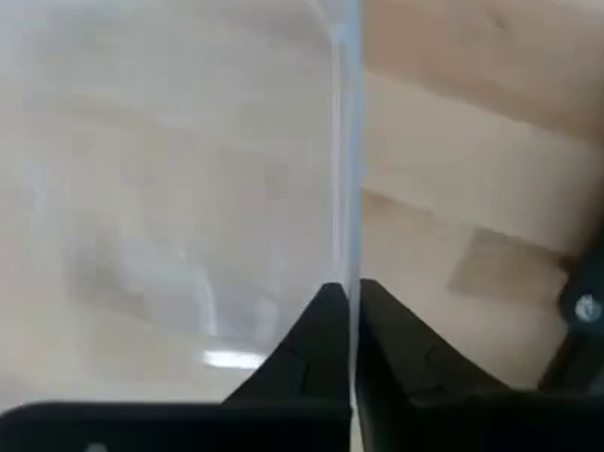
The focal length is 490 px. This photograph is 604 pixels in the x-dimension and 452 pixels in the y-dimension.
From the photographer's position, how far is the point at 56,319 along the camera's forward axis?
23.2 centimetres

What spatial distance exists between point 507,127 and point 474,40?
1.43 inches

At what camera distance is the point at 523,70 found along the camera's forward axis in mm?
187

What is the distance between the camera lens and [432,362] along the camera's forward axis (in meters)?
0.07

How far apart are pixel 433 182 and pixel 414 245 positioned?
28 millimetres

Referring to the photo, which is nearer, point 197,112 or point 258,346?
point 197,112

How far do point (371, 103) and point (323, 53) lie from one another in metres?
0.03

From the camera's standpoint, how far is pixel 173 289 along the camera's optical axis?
223 mm

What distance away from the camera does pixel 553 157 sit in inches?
7.73

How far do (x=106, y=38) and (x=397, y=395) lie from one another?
0.600 ft

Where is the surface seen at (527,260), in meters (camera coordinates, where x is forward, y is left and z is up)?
(0.209, -0.095, -0.015)

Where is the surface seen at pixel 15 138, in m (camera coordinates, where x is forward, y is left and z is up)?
(0.206, 0.122, 0.037)

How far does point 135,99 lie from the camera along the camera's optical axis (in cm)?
19.9

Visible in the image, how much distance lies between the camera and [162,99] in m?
0.20

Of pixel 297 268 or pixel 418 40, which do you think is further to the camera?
pixel 297 268

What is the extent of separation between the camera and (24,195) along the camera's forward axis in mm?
214

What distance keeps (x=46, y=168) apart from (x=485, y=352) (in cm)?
21.0

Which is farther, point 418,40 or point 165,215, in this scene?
point 165,215

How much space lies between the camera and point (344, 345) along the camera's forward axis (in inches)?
3.07

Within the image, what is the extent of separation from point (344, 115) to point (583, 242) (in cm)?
11.2

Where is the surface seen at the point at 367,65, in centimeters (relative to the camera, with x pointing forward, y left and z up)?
(19.0, -2.5, 6.2)
